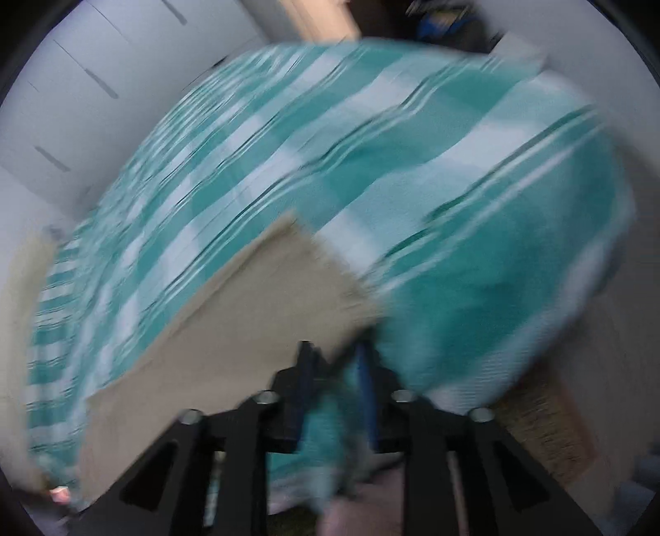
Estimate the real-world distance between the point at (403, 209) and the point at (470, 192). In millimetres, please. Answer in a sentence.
The real-world distance between the point at (403, 209) and the point at (470, 192) is approximately 53 millimeters.
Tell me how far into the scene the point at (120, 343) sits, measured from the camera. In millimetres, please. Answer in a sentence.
Looking through the camera, the point at (120, 343) is about 312 millimeters away.
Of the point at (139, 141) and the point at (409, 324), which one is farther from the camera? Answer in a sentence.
Between the point at (409, 324) and the point at (139, 141), the one lying at greater depth is the point at (139, 141).
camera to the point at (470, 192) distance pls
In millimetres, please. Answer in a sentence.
The point at (470, 192) sits 157 millimeters from the camera.
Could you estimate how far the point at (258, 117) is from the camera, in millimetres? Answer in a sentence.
The camera is separated from the point at (258, 117) by 334 millimeters.
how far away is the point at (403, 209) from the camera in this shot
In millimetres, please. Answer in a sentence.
In camera coordinates, the point at (403, 209) has a depth of 178 millimeters.
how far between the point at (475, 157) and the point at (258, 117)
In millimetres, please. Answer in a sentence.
The straight-line distance between the point at (475, 157) and the point at (258, 117) is 336 millimeters.
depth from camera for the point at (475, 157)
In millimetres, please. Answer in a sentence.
The point at (475, 157) lies at roughly 164 millimeters from the camera.
